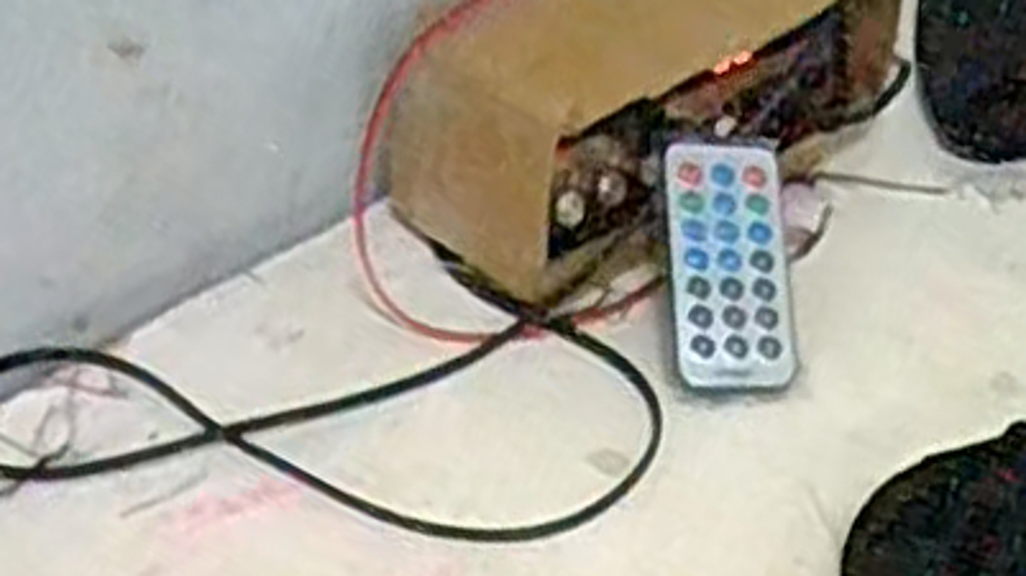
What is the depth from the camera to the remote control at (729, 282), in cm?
54.6
